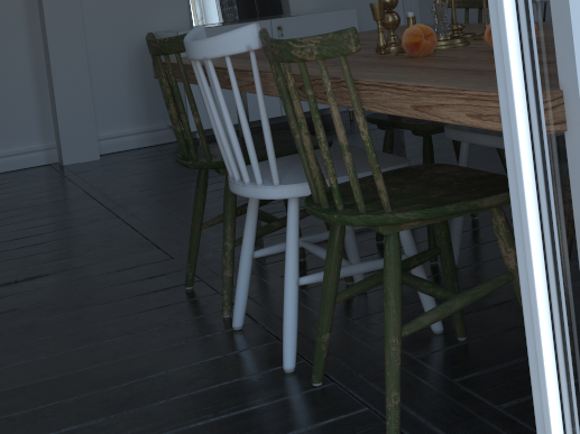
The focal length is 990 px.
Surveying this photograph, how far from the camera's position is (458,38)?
2.51m

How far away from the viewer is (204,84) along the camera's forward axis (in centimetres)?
248

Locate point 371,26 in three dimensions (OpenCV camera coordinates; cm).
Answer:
(59, -135, 697)

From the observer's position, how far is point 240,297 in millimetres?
2800

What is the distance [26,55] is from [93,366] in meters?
3.83

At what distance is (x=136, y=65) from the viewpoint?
6.38 m

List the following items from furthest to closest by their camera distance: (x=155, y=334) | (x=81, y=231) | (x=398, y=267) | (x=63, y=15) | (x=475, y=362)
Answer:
(x=63, y=15), (x=81, y=231), (x=155, y=334), (x=475, y=362), (x=398, y=267)

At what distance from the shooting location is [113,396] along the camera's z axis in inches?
98.3

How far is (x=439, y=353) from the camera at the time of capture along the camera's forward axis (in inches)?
97.4

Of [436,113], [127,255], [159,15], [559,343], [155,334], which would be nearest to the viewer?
[436,113]

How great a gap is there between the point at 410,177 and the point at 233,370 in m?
0.66

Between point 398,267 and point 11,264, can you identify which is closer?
point 398,267

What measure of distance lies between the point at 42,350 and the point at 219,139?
0.81 m

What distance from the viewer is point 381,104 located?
1876 millimetres

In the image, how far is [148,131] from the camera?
6.47 metres

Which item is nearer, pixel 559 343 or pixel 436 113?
pixel 436 113

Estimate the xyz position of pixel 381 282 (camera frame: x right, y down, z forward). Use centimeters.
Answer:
(22, 15, 237)

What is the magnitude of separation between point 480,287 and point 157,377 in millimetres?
881

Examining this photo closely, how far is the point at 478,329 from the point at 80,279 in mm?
1534

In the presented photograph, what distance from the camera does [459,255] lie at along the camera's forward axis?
3.24m

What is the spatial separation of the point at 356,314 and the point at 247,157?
53 cm

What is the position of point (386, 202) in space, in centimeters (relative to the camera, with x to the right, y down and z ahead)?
(19, -3, 201)

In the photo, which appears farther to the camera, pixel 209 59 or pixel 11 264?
pixel 11 264
